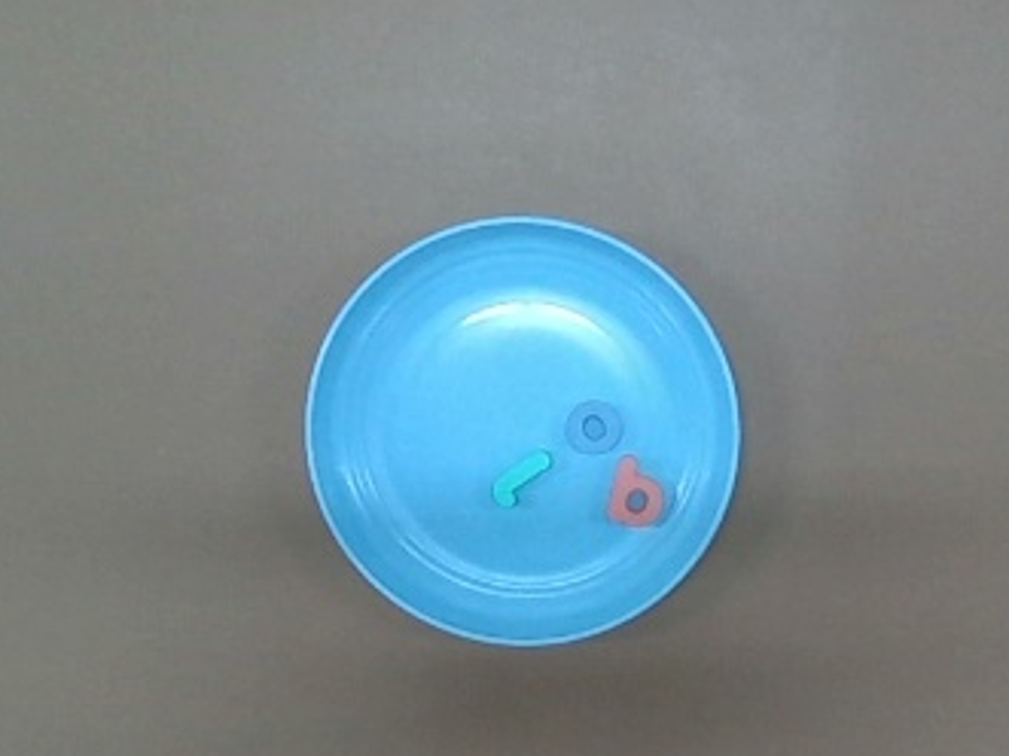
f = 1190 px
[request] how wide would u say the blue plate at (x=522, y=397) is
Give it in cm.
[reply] 19.7
